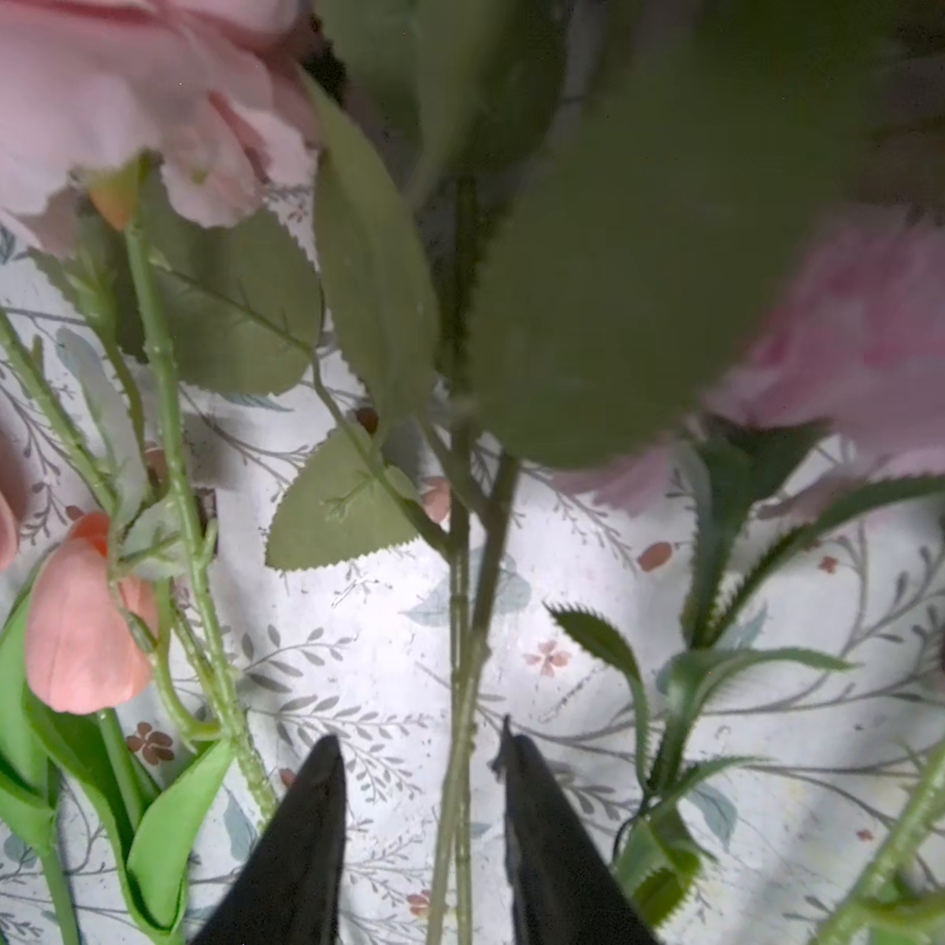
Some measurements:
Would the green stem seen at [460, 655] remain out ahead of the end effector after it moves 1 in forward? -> yes
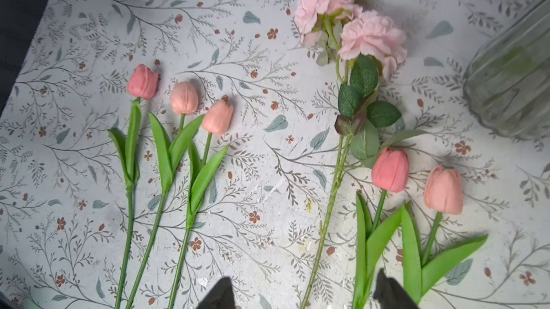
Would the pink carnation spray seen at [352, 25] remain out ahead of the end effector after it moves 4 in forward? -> yes
